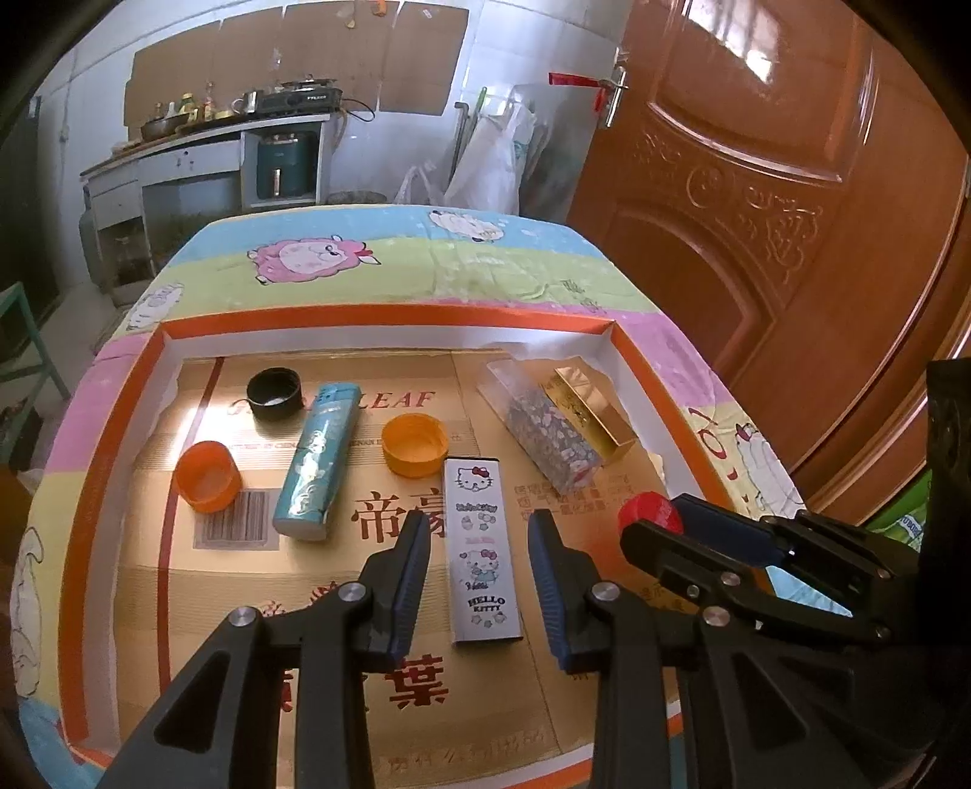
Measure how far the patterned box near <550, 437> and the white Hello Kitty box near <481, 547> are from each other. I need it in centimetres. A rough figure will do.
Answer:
6 centimetres
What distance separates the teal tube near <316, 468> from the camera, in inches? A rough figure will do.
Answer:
5 inches
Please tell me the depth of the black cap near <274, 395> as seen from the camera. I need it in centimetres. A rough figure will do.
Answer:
17 centimetres
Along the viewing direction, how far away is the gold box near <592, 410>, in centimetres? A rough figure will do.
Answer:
19 centimetres
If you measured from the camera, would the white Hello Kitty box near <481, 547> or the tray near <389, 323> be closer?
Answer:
the white Hello Kitty box
